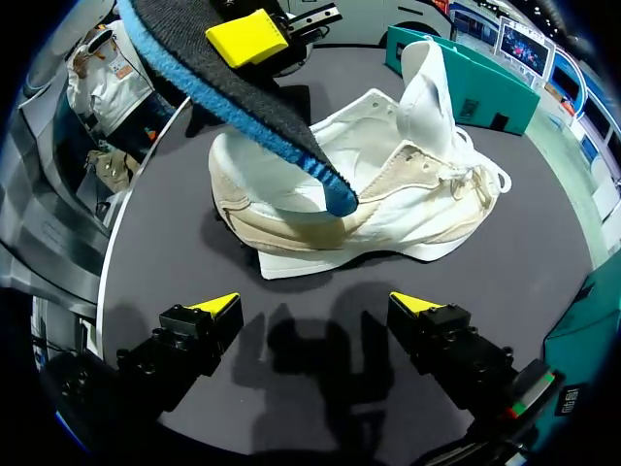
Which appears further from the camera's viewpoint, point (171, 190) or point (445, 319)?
point (171, 190)

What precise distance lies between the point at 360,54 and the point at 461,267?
2.426 ft

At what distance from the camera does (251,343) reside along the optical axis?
153 millimetres

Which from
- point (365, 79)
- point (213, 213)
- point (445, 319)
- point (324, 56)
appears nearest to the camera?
point (445, 319)

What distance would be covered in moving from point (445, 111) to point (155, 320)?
1.043ft

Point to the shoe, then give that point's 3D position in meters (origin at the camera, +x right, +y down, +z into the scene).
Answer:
[387, 209], at (0.042, -0.008, 0.114)

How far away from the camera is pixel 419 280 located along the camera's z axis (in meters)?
0.169

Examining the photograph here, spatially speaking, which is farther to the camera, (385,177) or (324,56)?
(324,56)

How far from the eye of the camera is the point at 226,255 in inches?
7.80

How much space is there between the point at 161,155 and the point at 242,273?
33.2 cm

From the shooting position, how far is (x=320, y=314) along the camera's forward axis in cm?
16.3

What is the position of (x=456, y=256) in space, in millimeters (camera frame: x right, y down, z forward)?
(146, 35, 174)

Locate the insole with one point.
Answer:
(233, 98)

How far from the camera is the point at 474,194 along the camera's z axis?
145mm

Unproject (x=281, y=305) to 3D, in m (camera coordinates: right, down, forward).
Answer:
(-0.029, 0.072, 0.170)

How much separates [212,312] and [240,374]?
0.369 ft

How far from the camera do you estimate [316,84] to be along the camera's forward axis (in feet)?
1.258

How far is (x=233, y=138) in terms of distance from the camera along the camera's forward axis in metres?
0.104

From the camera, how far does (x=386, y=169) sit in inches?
3.92
